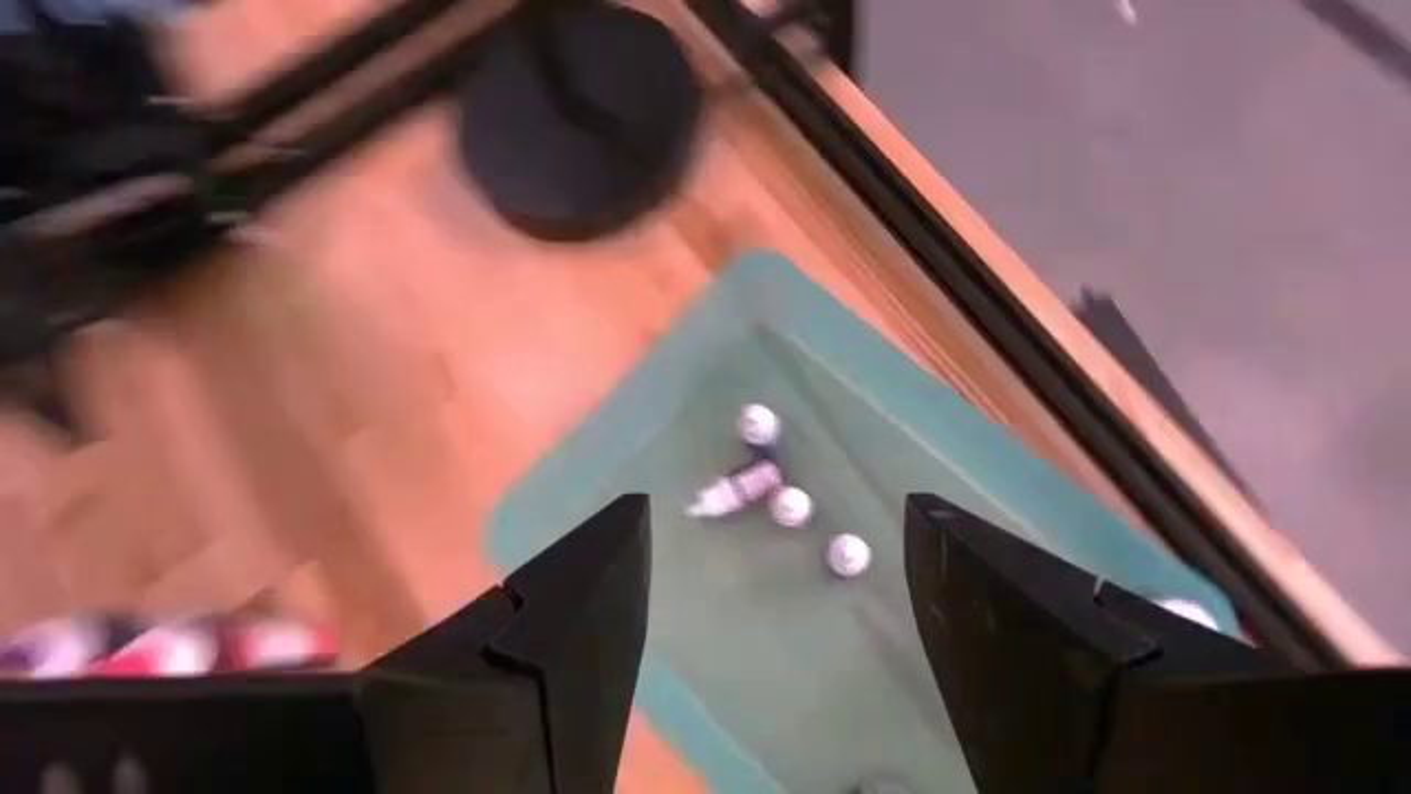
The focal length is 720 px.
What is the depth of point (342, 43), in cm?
46.5
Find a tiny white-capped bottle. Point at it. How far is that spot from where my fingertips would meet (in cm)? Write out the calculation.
Where the fingertips would meet: at (780, 521), depth ≈ 10.9 cm
Tiny white-capped bottle: at (757, 477), depth ≈ 34.8 cm
Forward = object depth − fingertip depth = 34.8 − 10.9 = 23.9 cm
Right of the fingertips ≈ 1.2 cm
Down from the fingertips ≈ 1.9 cm
Straight-line distance = √(forward² + right² + down²) = √(23.9² + 1.2² + 1.9²) = 24.0 cm
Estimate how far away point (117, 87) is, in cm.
44.1
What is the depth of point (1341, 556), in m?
1.040
